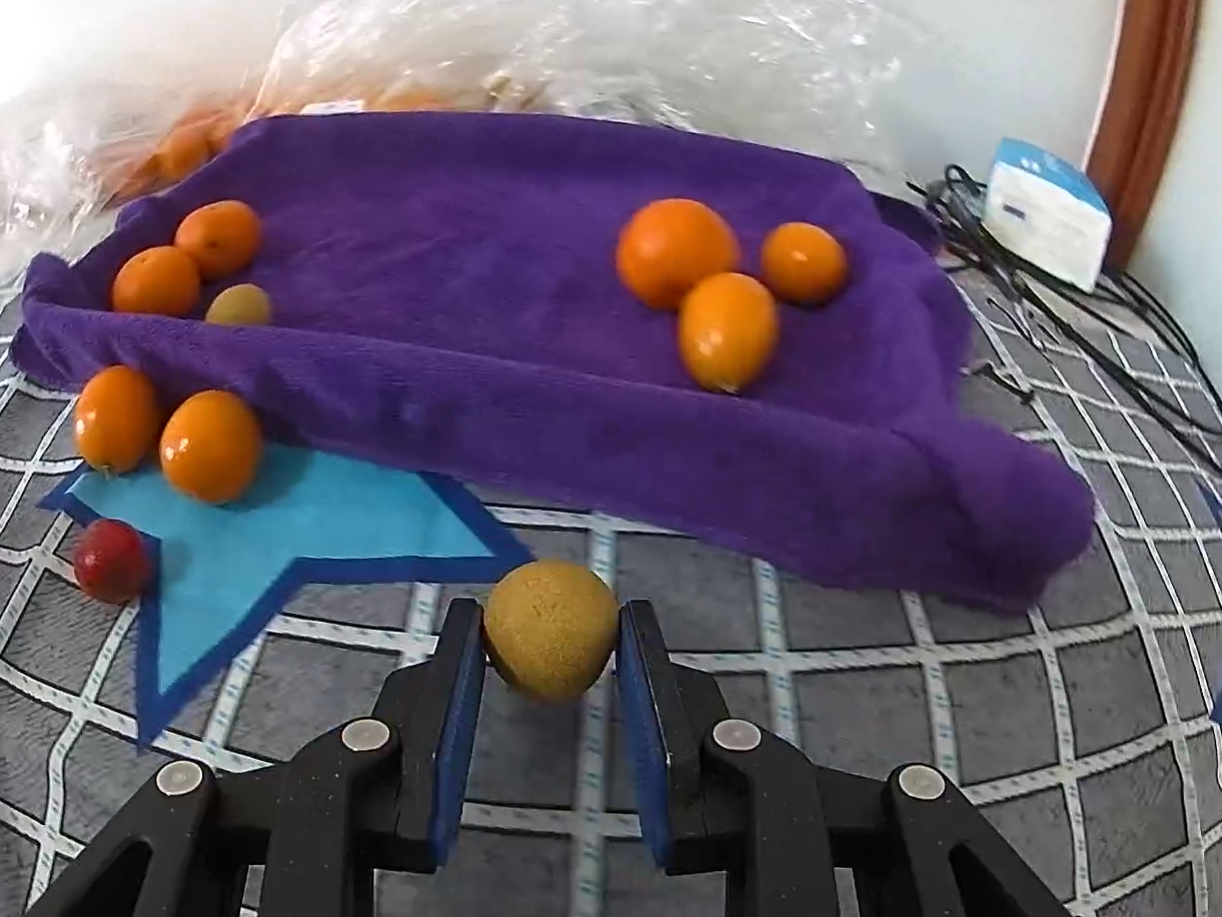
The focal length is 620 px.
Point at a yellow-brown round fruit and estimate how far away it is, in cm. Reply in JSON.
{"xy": [551, 629], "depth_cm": 10.6}
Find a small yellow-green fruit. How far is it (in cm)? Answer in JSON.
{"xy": [239, 303], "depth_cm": 19.7}
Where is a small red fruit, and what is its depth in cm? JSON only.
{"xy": [111, 562], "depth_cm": 13.3}
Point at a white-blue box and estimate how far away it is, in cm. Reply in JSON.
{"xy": [1045, 211], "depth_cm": 26.6}
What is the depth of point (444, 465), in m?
0.169
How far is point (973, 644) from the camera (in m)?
0.132
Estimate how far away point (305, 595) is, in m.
0.147
